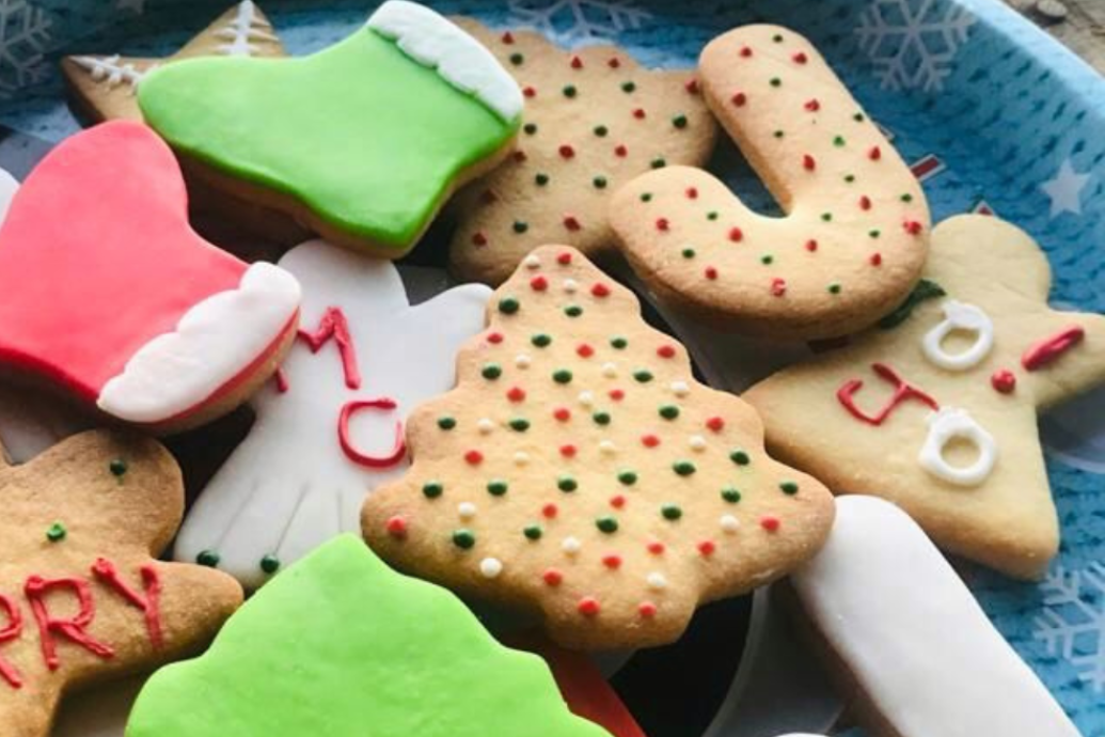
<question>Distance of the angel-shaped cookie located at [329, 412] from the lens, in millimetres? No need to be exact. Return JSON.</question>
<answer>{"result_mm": 426}</answer>
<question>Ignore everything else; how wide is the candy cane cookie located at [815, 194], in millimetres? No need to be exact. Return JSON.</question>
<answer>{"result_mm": 64}</answer>
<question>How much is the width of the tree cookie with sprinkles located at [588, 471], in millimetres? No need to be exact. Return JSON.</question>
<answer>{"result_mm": 78}</answer>
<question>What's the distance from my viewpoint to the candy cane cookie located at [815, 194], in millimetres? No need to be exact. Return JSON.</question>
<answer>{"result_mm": 455}</answer>
